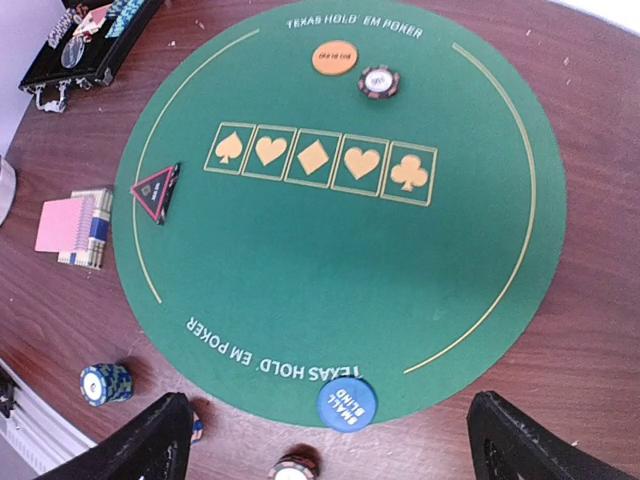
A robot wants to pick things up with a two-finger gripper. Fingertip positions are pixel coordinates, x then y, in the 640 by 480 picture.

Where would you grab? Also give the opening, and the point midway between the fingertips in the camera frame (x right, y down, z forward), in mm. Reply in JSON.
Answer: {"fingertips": [[106, 352], [120, 411]], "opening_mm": 62, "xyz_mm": [-218, 148, 280]}

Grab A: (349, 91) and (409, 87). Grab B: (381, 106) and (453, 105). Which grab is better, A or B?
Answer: A

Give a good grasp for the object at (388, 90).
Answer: [[348, 88], [410, 87]]

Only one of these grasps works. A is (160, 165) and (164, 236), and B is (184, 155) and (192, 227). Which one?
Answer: A

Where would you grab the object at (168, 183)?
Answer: [[148, 228], [180, 156]]

